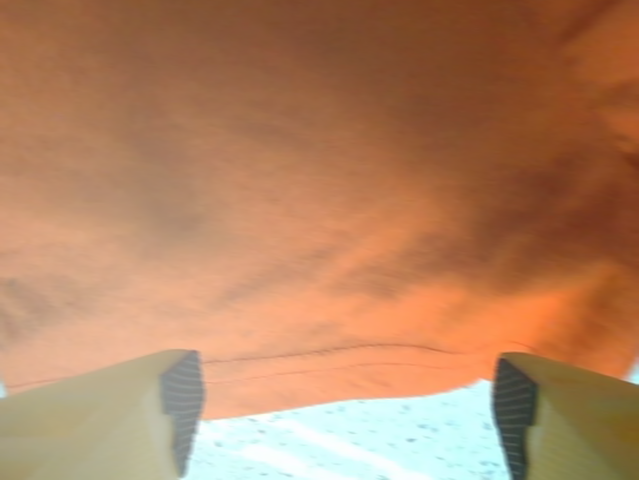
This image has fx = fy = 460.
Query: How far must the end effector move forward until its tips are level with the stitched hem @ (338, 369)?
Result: Approx. 3.1 centimetres
